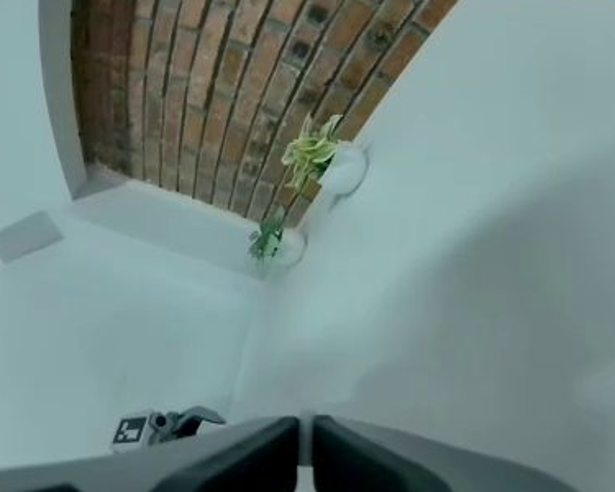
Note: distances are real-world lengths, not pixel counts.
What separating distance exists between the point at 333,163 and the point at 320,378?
0.22 metres

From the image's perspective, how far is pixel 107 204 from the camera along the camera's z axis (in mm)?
659

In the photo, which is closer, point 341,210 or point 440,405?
point 440,405

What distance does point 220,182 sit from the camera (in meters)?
0.72

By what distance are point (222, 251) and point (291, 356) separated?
522 millimetres

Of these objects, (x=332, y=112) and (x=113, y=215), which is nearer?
(x=332, y=112)

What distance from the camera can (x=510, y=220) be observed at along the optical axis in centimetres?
9.5

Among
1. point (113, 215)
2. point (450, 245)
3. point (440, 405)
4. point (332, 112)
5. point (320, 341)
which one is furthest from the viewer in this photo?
point (113, 215)

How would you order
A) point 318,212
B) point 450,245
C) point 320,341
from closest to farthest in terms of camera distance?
point 450,245
point 320,341
point 318,212

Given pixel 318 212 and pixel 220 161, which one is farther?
pixel 220 161

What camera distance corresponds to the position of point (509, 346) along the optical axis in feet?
0.24

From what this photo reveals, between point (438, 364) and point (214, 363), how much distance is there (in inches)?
27.95

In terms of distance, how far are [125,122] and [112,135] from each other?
0.08 meters

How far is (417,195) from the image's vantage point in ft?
0.57

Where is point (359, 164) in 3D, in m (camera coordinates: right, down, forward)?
(0.058, -0.092, 0.275)

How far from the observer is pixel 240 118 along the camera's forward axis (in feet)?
1.90

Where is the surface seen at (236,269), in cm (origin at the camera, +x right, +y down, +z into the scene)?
(-20.8, 6.7, 71.2)

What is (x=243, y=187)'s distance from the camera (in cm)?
72.6

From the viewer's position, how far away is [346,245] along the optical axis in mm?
256

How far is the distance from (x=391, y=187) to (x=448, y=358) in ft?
0.51

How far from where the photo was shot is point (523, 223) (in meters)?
0.09

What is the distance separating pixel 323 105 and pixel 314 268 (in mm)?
403

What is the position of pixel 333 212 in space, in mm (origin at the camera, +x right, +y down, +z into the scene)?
(35, -46, 337)
